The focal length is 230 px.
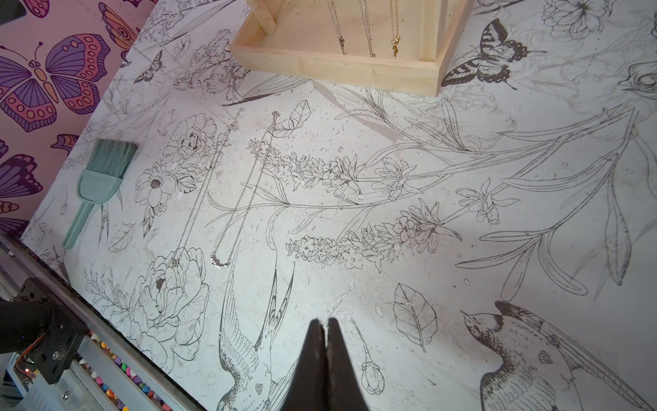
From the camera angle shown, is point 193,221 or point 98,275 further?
point 98,275

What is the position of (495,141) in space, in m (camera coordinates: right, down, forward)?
(0.162, -0.052, 0.216)

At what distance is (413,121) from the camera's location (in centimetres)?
25.1

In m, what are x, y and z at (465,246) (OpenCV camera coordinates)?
(0.124, 0.036, 0.199)

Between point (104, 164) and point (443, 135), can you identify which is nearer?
point (443, 135)

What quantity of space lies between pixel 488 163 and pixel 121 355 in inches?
18.17

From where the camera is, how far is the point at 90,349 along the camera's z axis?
31.0 cm

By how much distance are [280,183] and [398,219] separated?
14.5 centimetres

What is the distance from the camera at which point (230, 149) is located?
0.335 meters

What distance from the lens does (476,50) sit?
250mm

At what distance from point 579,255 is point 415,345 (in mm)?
137

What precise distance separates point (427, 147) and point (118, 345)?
434 millimetres

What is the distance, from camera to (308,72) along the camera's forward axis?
315mm

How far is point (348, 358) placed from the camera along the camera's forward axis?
7.4 cm

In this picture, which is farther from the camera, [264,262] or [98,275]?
[98,275]

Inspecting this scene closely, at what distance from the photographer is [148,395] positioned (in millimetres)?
261

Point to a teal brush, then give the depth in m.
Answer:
[100, 178], 0.416 m

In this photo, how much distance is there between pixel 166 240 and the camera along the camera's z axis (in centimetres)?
32.4
